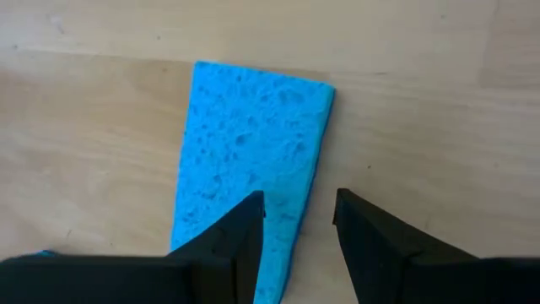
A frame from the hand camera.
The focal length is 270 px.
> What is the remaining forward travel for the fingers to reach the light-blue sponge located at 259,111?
0.7 in from the fingertips.
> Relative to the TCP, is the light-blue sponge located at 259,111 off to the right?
no
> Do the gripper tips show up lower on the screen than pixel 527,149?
Yes.
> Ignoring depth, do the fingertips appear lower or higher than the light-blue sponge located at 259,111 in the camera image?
The fingertips are lower in the camera image.
